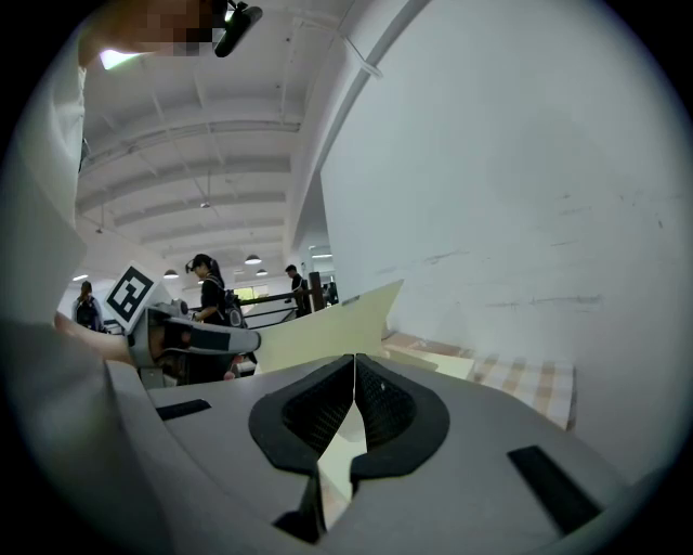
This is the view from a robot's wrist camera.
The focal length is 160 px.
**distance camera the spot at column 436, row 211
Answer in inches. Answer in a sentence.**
The spot at column 436, row 211 is at a depth of 17.8 in.

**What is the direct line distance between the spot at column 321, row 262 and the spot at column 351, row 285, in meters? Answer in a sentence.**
The vector from the spot at column 321, row 262 to the spot at column 351, row 285 has a length of 3.808 m.

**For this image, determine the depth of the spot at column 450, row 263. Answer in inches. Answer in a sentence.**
From the viewpoint of this photo, the spot at column 450, row 263 is 17.2 in away.

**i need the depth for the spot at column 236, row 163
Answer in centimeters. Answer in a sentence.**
Seen from the camera, the spot at column 236, row 163 lies at a depth of 242.4 cm.

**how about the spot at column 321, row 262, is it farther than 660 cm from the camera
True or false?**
False.

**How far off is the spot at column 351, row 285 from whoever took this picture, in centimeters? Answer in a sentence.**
Measured from the camera, the spot at column 351, row 285 is 109.7 cm away.

